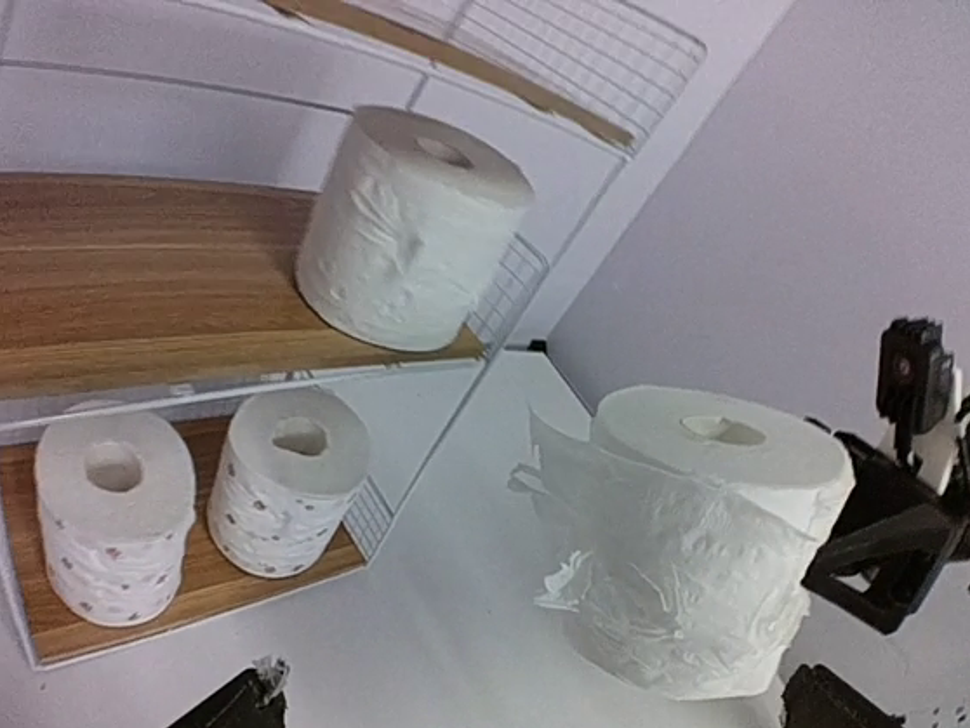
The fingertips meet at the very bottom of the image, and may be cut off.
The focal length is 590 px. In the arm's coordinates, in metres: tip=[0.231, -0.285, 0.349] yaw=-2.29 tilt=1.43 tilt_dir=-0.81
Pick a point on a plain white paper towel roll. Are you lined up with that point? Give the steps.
Plain white paper towel roll: at (419, 209)
Where the gripper would land if it went straight down: below the image
Gap right in the image ≈ -0.057 m
Gap up in the image ≈ 0.225 m
Image right, in the arm's axes = (cos(yaw), sin(yaw)) = (cos(-2.29), sin(-2.29)) = (-0.659, -0.752)
Image up, in the arm's axes = (-sin(yaw), cos(yaw)) = (0.752, -0.659)
Move = gap right × image right + gap up × image up = -0.057 × (-0.659, -0.752) + 0.225 × (0.752, -0.659) = (0.207, -0.105) m
Target = tip + move = (0.231, -0.285) + (0.207, -0.105) = (0.438, -0.390) m
Distance to move = √(0.207² + (-0.105)²) = 0.232 m
Lined up (within 0.02 m)? 0.232 ≥ 0.02, so no
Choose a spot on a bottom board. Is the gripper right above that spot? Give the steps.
Bottom board: at (214, 586)
Where the gripper would land if it went straight down: below the image
Gap right in the image ≈ -0.078 m
Gap up in the image ≈ 0.198 m
Image right, in the arm's axes = (cos(yaw), sin(yaw)) = (cos(-2.29), sin(-2.29)) = (-0.659, -0.752)
Image up, in the arm's axes = (-sin(yaw), cos(yaw)) = (0.752, -0.659)
Move = gap right × image right + gap up × image up = -0.078 × (-0.659, -0.752) + 0.198 × (0.752, -0.659) = (0.200, -0.072) m
Target = tip + move = (0.231, -0.285) + (0.200, -0.072) = (0.431, -0.357) m
Distance to move = √(0.200² + (-0.072)²) = 0.213 m
Lined up (within 0.02 m)? 0.213 ≥ 0.02, so no
